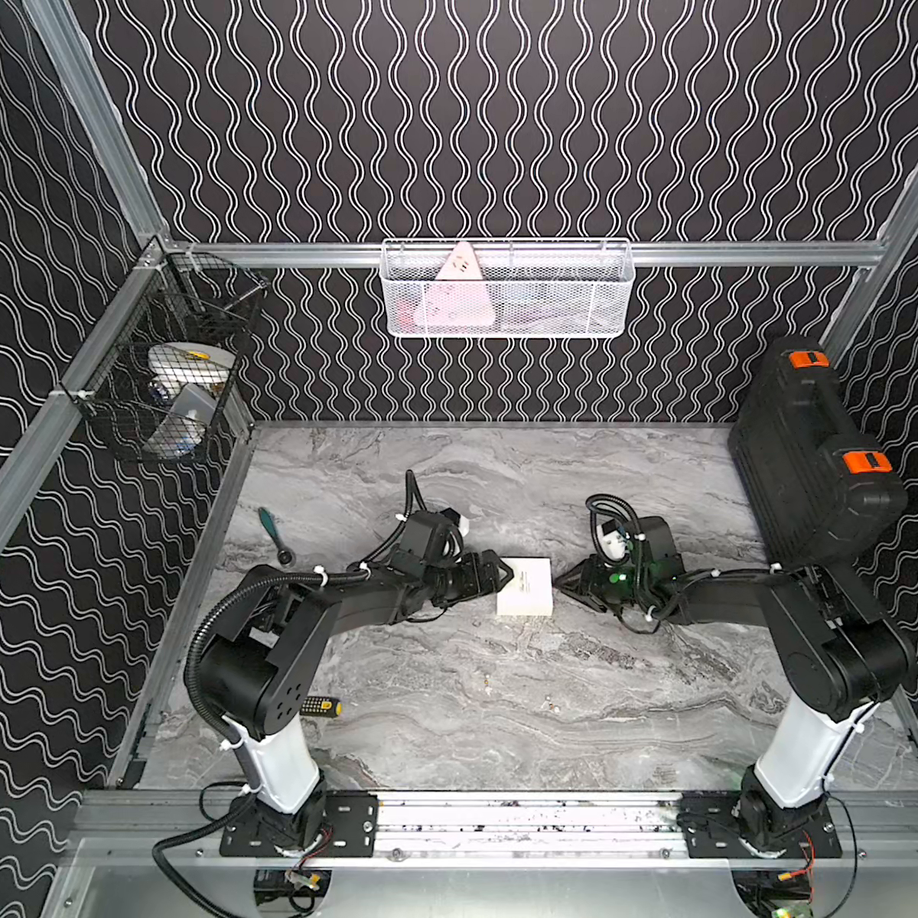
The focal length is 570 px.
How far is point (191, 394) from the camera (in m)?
0.821
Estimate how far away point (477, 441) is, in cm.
121.0
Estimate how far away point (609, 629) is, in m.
0.943
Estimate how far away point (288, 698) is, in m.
0.496
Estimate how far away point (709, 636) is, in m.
0.932
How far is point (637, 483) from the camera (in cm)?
113.7
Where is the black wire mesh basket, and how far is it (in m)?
(164, 382), 0.839 m
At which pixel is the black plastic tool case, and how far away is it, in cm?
(793, 442), 92.2 cm
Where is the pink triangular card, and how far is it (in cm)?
(463, 295), 87.8 cm
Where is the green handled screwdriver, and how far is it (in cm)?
(268, 523), 106.0 cm
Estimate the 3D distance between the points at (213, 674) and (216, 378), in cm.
49.7
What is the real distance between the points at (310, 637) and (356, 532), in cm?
58.0
